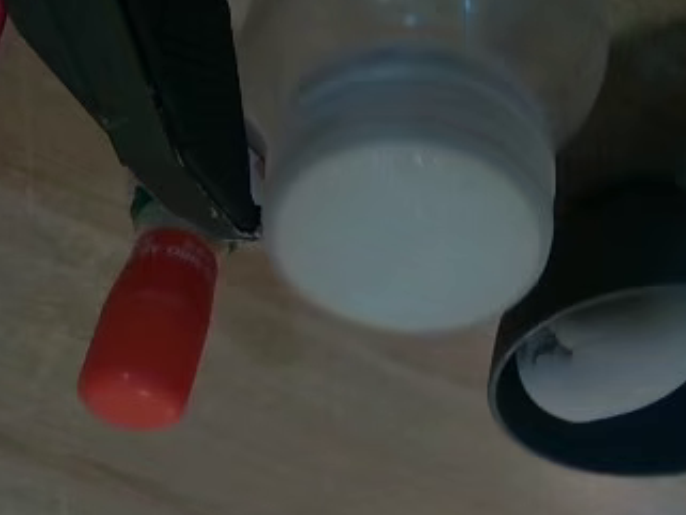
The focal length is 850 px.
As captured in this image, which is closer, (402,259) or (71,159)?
(402,259)

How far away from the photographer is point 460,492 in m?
0.430

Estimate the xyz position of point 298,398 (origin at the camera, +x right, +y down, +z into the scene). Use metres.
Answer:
(-0.020, 0.063, 0.377)

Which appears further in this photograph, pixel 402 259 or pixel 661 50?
pixel 661 50

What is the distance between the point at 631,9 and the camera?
0.222 metres

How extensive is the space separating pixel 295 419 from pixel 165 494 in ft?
0.392

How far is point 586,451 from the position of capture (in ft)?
0.926

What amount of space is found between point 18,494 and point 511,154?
0.456 m

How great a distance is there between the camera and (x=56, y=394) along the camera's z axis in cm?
39.5

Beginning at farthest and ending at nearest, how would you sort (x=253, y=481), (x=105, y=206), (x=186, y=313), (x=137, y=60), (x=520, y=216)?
(x=253, y=481), (x=105, y=206), (x=186, y=313), (x=520, y=216), (x=137, y=60)

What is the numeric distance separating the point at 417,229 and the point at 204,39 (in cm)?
3.3

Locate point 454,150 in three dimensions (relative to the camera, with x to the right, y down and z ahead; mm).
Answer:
(13, -12, 97)

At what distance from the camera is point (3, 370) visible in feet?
1.261

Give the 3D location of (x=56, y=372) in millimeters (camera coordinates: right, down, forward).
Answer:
(-124, 51, 380)

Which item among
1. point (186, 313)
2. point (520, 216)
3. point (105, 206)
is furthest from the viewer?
point (105, 206)

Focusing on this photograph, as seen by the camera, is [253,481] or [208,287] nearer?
[208,287]

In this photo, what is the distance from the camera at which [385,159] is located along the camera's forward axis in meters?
0.098

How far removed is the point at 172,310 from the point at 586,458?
150mm

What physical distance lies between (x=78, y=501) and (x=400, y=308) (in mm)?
419

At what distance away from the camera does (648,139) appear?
0.831ft

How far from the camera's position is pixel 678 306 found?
0.762ft

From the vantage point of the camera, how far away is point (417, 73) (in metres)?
0.103
